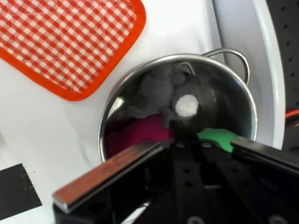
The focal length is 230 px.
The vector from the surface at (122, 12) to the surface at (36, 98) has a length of 4 in.
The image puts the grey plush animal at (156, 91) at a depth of 8 in.
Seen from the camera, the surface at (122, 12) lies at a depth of 8 in.
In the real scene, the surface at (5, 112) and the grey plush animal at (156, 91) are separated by 5 in, point to point.
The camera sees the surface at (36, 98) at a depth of 8 in.
